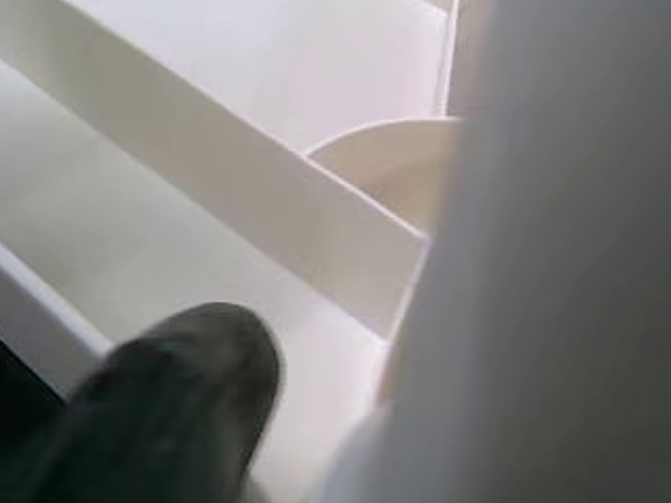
Query: Compared to the surface at <183, 381>, how much farther from the lens is the surface at <67, 321> in centimetres? No need to be exact. Tell me briefly.
Result: With the surface at <183, 381> set to zero depth, the surface at <67, 321> sits at 6 centimeters.
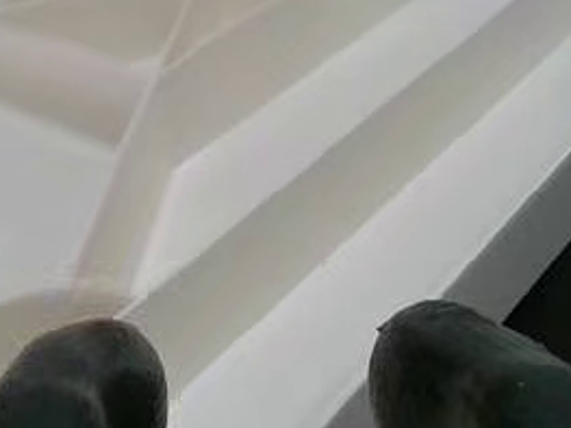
Query: Compared to the surface at <72, 329>, how much farther from the lens is the surface at <383, 220> in centimetres? No need to be exact. Tell me briefly.
Result: With the surface at <72, 329> set to zero depth, the surface at <383, 220> sits at 10 centimeters.
